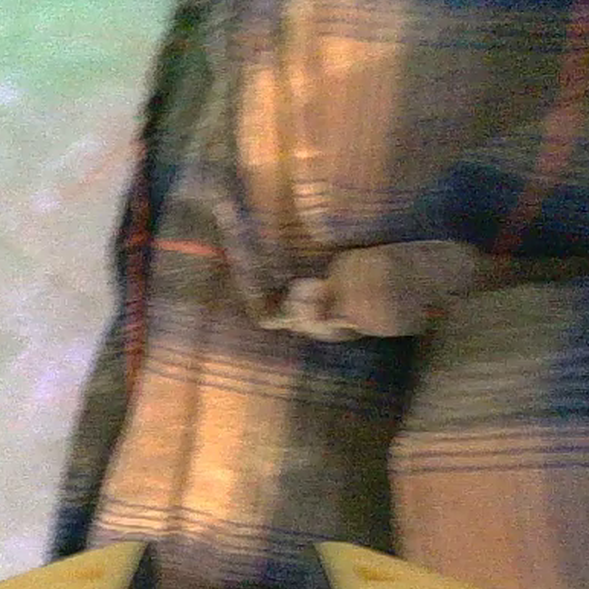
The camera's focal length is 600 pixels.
Relative to the jaws, the side-to-side position of the plaid cloth at column 331, row 119 is 0.02 m to the right.
Measured in the wrist cam image, the plaid cloth at column 331, row 119's vertical distance from the end effector's aim line is 0.05 m up.
The plaid cloth at column 331, row 119 lies ahead of the gripper tips, along the gripper axis, by 0.08 m.
